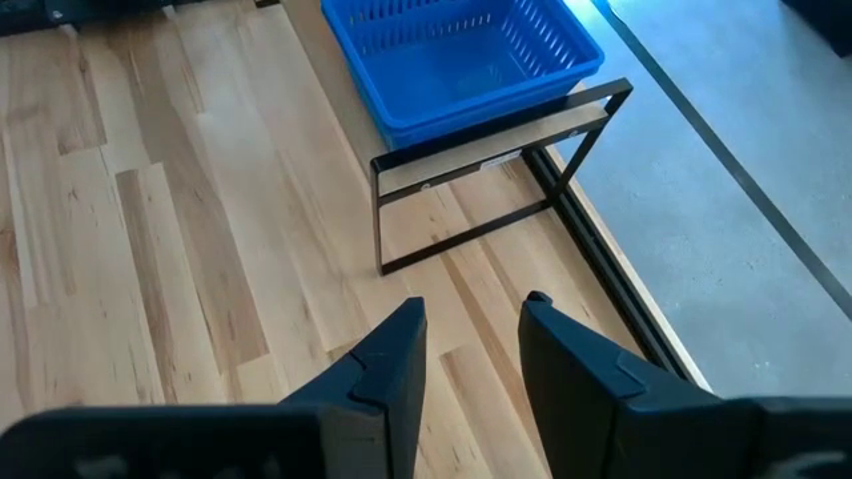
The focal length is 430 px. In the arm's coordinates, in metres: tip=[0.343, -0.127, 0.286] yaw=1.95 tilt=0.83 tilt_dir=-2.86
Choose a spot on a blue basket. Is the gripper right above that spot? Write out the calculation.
Blue basket: pixel (457, 60)
Spot straight below the gripper: (413, 415)
Gap right in the image ≈ 0.018 m
Gap up in the image ≈ 0.249 m
Image right, in the arm's axes = (cos(yaw), sin(yaw)) = (cos(1.95), sin(1.95)) = (-0.370, 0.929)
Image up, in the arm's axes = (-sin(yaw), cos(yaw)) = (-0.929, -0.370)
Move = gap right × image right + gap up × image up = 0.018 × (-0.370, 0.929) + 0.249 × (-0.929, -0.370) = (-0.238, -0.075) m
New position = tip + move = (0.343, -0.127) + (-0.238, -0.075) = (0.105, -0.202) m
Distance to move = √((-0.238)² + (-0.075)²) = 0.250 m
Lined up (within 0.02 m)? 0.250 ≥ 0.02, so no
